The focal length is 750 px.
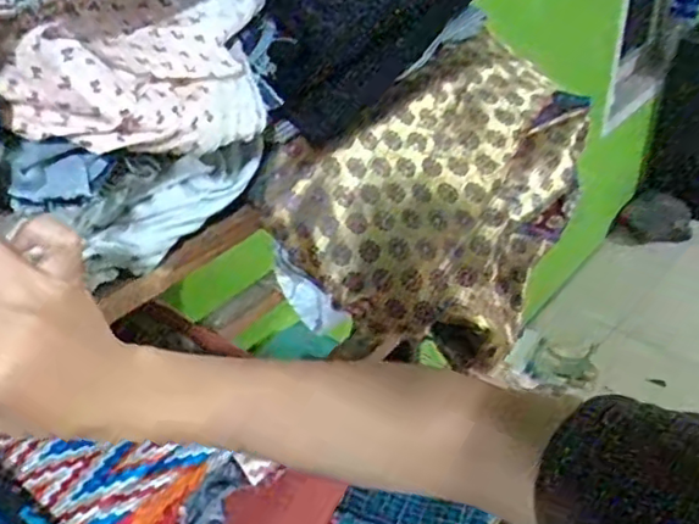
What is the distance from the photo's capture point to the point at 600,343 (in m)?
1.783

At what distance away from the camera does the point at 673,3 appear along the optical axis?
6.226 feet

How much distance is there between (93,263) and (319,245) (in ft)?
0.491

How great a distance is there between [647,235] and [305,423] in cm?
205.6

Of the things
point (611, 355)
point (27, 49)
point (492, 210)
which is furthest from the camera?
point (611, 355)

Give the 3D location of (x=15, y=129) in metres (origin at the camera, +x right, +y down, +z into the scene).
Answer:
(-0.160, -0.064, 0.358)

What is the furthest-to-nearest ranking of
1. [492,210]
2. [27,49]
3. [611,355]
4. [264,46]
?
[611,355] → [492,210] → [264,46] → [27,49]

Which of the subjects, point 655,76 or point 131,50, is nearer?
point 131,50

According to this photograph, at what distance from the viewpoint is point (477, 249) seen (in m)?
0.529

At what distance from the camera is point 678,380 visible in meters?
1.786

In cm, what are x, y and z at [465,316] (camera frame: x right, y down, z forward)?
(8.2, 3.9, 52.9)

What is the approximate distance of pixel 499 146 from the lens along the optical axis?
561mm

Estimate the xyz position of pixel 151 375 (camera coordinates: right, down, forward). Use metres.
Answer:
(-0.094, 0.055, 0.357)

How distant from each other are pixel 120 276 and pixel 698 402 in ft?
5.389

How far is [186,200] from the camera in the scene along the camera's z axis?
503 mm

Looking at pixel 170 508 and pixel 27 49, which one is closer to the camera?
pixel 27 49

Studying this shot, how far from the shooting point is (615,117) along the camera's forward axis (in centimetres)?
201.5

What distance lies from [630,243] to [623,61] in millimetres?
561

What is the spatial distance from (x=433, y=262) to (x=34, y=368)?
282 mm

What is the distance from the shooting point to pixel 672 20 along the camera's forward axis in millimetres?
1860

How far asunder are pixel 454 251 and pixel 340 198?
0.290 feet

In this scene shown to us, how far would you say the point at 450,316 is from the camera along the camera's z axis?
52.5cm

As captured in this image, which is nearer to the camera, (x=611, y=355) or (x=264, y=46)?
(x=264, y=46)
